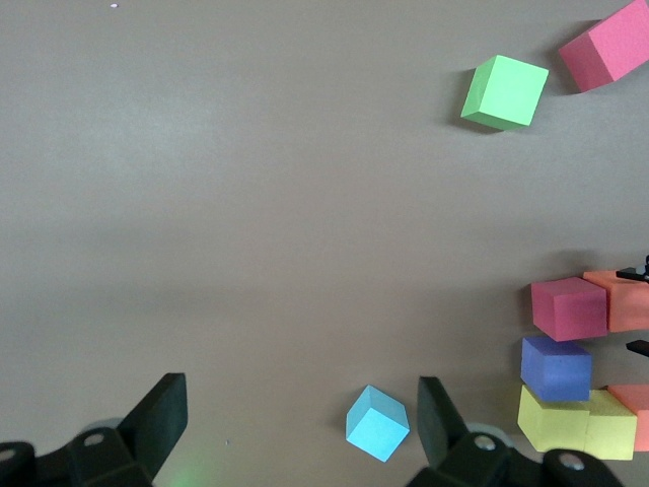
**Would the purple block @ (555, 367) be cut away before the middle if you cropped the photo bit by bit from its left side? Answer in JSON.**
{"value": "no"}

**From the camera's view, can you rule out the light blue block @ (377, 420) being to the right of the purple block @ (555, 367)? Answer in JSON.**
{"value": "yes"}

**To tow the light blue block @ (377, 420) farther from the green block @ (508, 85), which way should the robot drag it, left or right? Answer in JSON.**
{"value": "left"}

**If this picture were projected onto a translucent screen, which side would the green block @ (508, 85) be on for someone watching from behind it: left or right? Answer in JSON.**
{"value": "left"}

